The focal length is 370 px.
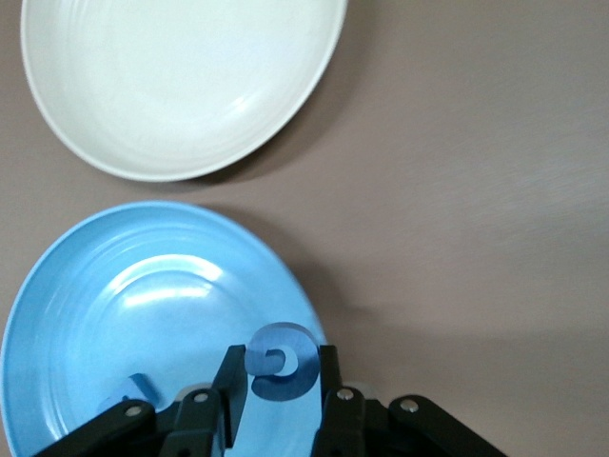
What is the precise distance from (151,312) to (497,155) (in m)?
0.22

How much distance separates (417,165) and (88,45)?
0.742 feet

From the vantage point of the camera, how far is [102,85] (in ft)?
0.79

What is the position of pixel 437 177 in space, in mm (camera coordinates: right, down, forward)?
(70, -28, 196)

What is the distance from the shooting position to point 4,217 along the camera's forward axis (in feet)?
0.85

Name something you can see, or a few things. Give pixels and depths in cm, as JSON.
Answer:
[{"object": "blue letter", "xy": [283, 362], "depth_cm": 14.0}]

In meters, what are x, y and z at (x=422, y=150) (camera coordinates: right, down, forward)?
(0.062, -0.043, 0.198)

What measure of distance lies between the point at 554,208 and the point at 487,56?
8.6 cm

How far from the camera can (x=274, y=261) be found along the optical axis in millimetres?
186

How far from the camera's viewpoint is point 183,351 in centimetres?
22.1

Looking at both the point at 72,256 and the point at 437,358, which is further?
the point at 72,256

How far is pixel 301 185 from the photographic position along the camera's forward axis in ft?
0.70

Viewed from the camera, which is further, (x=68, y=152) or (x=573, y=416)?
(x=68, y=152)

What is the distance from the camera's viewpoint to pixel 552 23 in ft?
0.61

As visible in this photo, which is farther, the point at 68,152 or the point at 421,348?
the point at 68,152

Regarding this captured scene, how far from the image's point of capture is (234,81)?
22.1cm

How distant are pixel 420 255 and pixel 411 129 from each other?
68mm

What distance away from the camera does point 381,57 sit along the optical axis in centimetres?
20.5
